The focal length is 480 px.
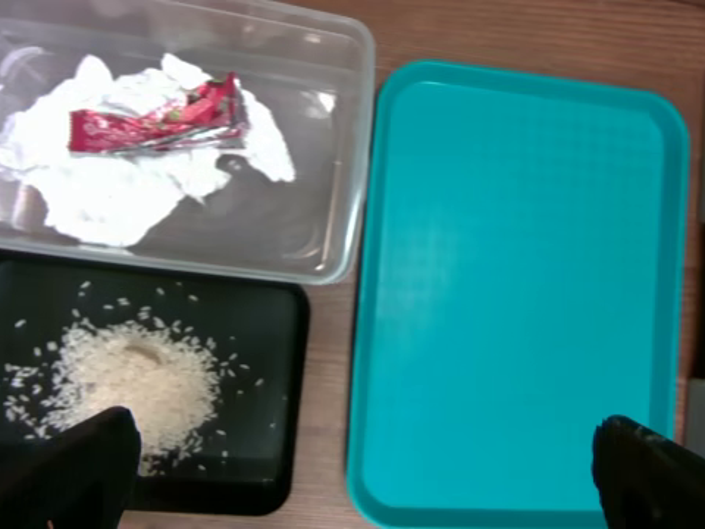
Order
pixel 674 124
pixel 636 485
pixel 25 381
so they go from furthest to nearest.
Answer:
pixel 674 124, pixel 25 381, pixel 636 485

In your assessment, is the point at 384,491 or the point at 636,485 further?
the point at 384,491

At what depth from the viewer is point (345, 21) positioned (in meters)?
0.323

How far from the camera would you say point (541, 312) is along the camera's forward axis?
439 mm

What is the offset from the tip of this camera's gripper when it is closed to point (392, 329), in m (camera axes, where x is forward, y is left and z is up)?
(0.330, -0.034, -0.024)

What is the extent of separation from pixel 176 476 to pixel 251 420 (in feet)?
0.247

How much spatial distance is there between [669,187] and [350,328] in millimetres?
339

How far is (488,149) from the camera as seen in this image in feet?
1.445

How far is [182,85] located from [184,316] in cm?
18.9

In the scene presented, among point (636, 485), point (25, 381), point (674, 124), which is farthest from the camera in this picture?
point (674, 124)

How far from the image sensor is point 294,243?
421mm

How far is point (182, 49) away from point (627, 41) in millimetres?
422

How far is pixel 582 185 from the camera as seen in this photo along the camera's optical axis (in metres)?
0.448

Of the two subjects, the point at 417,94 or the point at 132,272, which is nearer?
the point at 132,272

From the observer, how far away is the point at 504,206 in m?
0.440

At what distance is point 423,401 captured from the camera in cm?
42.5

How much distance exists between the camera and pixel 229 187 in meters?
0.413

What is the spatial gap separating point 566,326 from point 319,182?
0.265 metres

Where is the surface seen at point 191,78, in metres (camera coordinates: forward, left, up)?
(0.389, 0.129, 0.150)

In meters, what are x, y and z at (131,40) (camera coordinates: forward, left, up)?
(0.404, 0.185, 0.187)

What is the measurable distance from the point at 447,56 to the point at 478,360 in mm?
284

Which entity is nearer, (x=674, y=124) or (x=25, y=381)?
(x=25, y=381)

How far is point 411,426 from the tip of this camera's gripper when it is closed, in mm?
350

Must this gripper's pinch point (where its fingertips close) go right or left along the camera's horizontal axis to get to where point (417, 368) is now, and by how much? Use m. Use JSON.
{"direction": "right", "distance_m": 0.056}

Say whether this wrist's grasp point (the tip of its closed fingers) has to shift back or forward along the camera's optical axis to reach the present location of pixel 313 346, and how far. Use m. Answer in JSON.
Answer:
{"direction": "forward", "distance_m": 0.324}

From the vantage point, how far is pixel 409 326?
0.426m

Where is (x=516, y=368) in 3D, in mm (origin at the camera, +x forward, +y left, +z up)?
(434, -151, -96)
